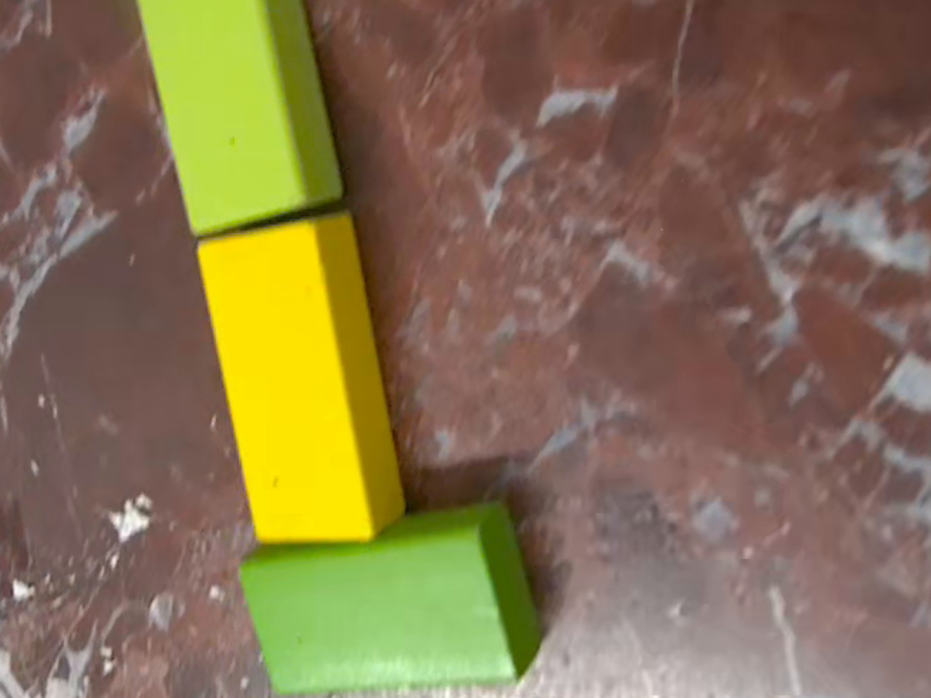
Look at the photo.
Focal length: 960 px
In reality, the green brick located at 408,607 is 3.0 centimeters wide.
From where the picture was taken, the green brick located at 408,607 is about 19.0 centimeters away.
